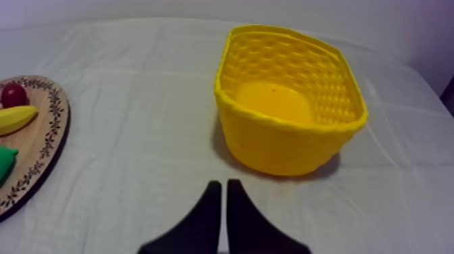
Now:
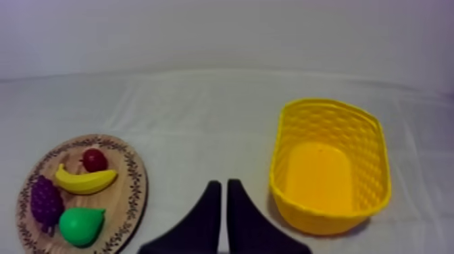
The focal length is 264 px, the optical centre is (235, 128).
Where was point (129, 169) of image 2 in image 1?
[51, 106]
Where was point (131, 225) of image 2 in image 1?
[43, 164]
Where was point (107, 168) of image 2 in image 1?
[26, 105]
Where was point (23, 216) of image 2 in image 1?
out of view
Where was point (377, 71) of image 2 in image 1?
[331, 30]
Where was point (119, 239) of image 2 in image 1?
[27, 182]
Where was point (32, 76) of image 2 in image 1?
out of view
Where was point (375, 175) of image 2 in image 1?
[343, 105]
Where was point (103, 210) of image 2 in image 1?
[16, 151]
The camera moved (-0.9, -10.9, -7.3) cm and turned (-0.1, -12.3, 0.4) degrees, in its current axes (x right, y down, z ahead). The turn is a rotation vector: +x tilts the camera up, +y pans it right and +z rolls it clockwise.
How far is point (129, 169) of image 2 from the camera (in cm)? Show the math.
Match in image 1: (51, 106)
Lens distortion: too large to triangulate
Estimated depth ≈ 44.9 cm
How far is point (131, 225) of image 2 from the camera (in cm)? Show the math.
Match in image 1: (43, 164)
Lens distortion: too large to triangulate
Estimated depth ≈ 37.1 cm
